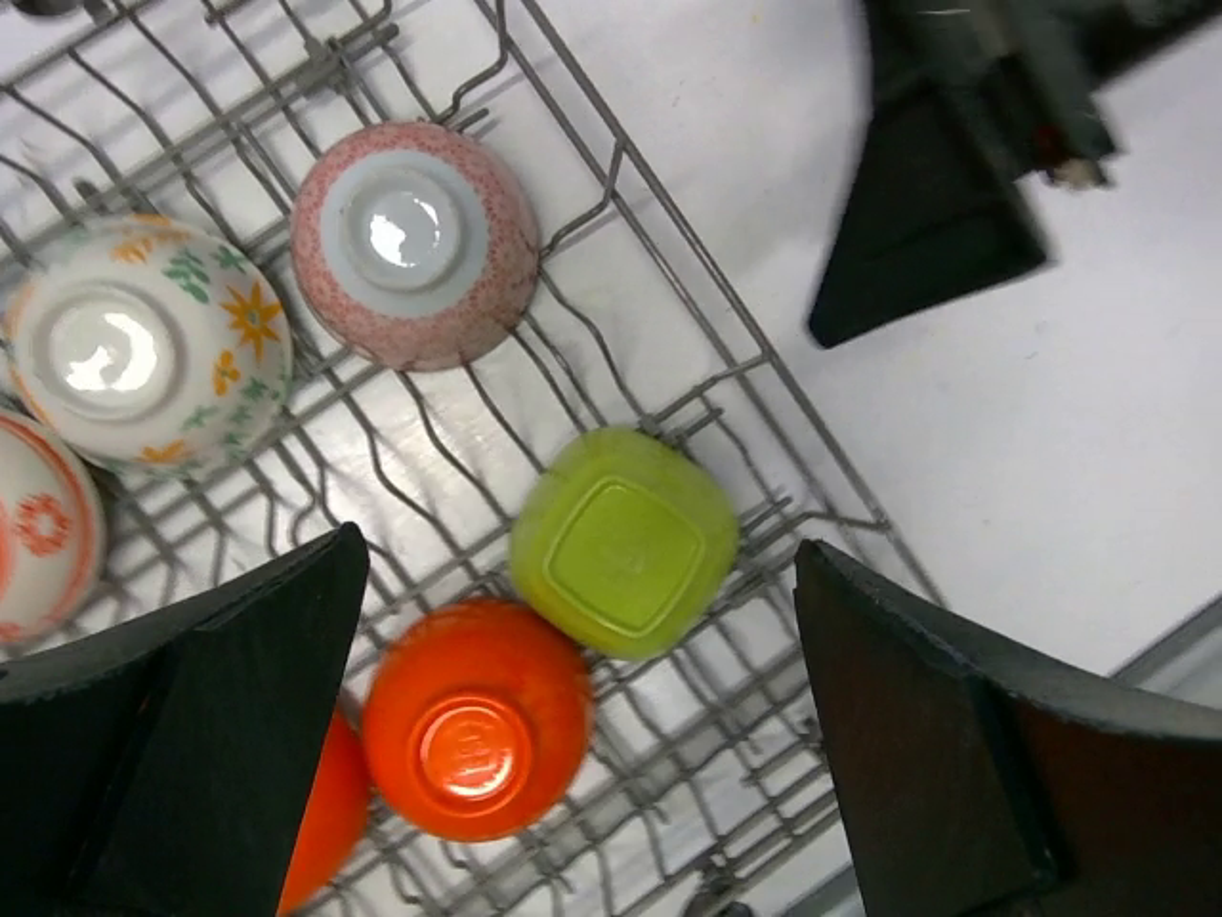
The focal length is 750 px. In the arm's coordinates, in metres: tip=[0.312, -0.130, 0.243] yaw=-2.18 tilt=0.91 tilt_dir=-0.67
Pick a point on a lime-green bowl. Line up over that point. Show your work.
Lime-green bowl: at (625, 533)
Going straight down, the gripper lands at: (569, 514)
Error right in the image ≈ 0.024 m
Error up in the image ≈ -0.009 m
Image right, in the arm's axes = (cos(yaw), sin(yaw)) = (cos(-2.18), sin(-2.18)) = (-0.572, -0.820)
Image up, in the arm's axes = (-sin(yaw), cos(yaw)) = (0.820, -0.572)
Move = error right × image right + error up × image up = 0.024 × (-0.572, -0.820) + (-0.009) × (0.820, -0.572) = (-0.021, -0.015) m
New position = tip + move = (0.312, -0.130) + (-0.021, -0.015) = (0.291, -0.145) m
Distance to move = √((-0.021)² + (-0.015)²) = 0.026 m
Lined up already (within 0.02 m)? 0.026 ≥ 0.02, so no
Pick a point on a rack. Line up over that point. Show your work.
Rack: at (188, 113)
Going straight down, the gripper lands at: (569, 514)
Error right in the image ≈ -0.187 m
Error up in the image ≈ 0.191 m
Image right, in the arm's axes = (cos(yaw), sin(yaw)) = (cos(-2.18), sin(-2.18)) = (-0.572, -0.820)
Image up, in the arm's axes = (-sin(yaw), cos(yaw)) = (0.820, -0.572)
Move = error right × image right + error up × image up = -0.187 × (-0.572, -0.820) + 0.191 × (0.820, -0.572) = (0.264, 0.044) m
New position = tip + move = (0.312, -0.130) + (0.264, 0.044) = (0.576, -0.086) m
Distance to move = √(0.264² + 0.044²) = 0.268 m
Lined up already (within 0.02 m)? 0.268 ≥ 0.02, so no
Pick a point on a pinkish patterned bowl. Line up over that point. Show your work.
Pinkish patterned bowl: at (413, 224)
Going straight down, the gripper lands at: (569, 514)
Error right in the image ≈ -0.066 m
Error up in the image ≈ 0.119 m
Image right, in the arm's axes = (cos(yaw), sin(yaw)) = (cos(-2.18), sin(-2.18)) = (-0.572, -0.820)
Image up, in the arm's axes = (-sin(yaw), cos(yaw)) = (0.820, -0.572)
Move = error right × image right + error up × image up = -0.066 × (-0.572, -0.820) + 0.119 × (0.820, -0.572) = (0.135, -0.014) m
New position = tip + move = (0.312, -0.130) + (0.135, -0.014) = (0.447, -0.144) m
Distance to move = √(0.135² + (-0.014)²) = 0.136 m
Lined up already (within 0.02 m)? 0.136 ≥ 0.02, so no
